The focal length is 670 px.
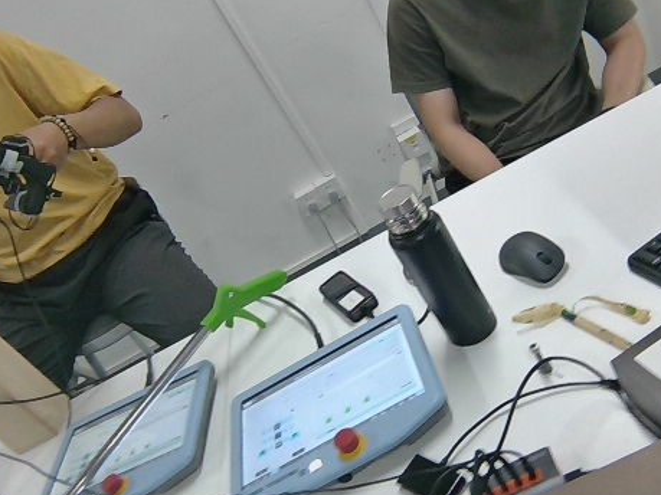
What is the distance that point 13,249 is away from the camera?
1512mm

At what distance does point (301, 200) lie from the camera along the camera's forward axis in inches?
96.56

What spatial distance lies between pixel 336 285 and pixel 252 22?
1355 mm

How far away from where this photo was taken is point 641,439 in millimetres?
620

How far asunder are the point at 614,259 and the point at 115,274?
1.07 meters

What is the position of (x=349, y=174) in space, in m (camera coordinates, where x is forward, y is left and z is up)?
(2.446, -0.070, 0.267)

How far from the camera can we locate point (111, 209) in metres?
1.58

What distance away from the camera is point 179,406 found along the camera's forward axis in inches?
40.79

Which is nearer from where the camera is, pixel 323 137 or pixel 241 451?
pixel 241 451

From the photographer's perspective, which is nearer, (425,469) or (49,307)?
(425,469)

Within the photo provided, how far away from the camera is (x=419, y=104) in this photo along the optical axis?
143.8 cm

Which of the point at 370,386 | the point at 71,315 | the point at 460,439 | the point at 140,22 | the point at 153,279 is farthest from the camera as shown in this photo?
the point at 140,22

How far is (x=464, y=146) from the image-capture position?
1396mm

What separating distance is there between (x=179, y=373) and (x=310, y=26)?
143.2 centimetres

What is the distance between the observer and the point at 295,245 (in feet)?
8.44

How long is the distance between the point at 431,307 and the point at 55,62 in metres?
1.05

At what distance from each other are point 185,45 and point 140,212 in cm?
80.9

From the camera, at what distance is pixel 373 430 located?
2.544 ft

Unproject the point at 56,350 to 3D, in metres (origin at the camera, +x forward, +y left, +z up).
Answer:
(1.541, 0.612, -0.232)

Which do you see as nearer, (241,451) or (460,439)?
(460,439)

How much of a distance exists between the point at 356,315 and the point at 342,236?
1559 mm

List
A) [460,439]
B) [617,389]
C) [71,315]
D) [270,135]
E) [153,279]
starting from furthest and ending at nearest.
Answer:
[270,135] > [71,315] > [153,279] > [460,439] > [617,389]

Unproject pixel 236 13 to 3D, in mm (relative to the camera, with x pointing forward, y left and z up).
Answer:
(2144, 293, 739)
